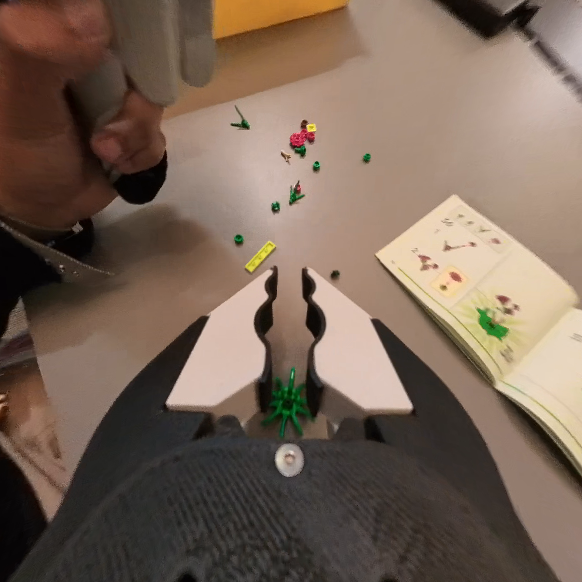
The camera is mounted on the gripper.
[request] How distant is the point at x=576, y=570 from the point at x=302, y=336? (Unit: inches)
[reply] 9.4
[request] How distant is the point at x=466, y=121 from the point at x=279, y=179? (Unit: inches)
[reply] 8.2
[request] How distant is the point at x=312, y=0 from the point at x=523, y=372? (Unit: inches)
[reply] 16.5
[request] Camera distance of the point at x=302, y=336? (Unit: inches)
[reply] 7.7
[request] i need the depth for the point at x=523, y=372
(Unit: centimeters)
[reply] 18.9
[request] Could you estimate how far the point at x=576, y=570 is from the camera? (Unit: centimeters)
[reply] 16.5
